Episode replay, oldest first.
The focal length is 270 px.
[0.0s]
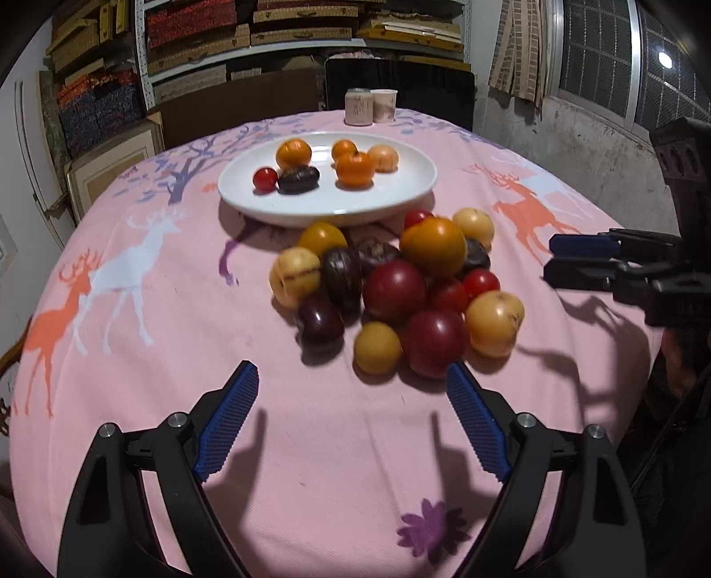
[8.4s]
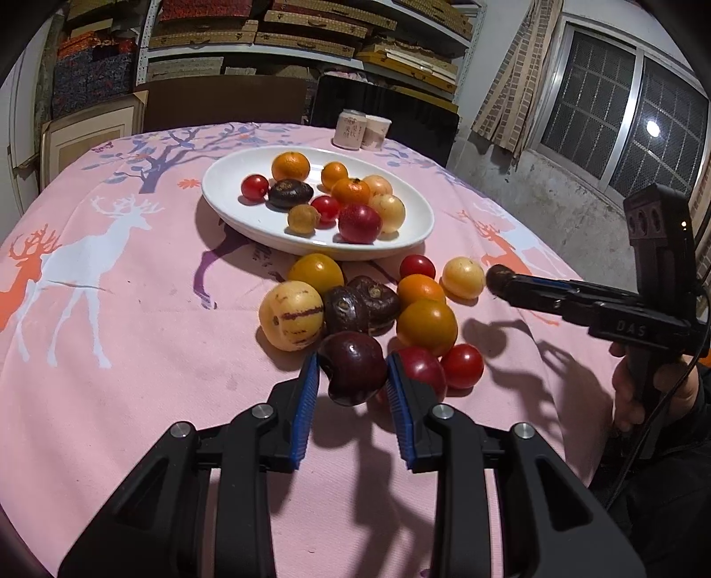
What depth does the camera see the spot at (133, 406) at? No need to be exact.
approximately 10 cm
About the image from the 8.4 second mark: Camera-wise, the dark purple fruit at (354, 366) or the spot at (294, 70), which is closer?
the dark purple fruit at (354, 366)
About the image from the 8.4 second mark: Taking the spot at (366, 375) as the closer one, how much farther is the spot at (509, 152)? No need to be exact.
approximately 121 cm
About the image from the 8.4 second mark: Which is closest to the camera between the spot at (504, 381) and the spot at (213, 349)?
the spot at (213, 349)
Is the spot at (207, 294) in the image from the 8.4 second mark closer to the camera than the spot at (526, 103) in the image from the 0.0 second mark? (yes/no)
yes
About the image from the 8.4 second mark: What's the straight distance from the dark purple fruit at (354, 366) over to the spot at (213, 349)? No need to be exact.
approximately 9 cm
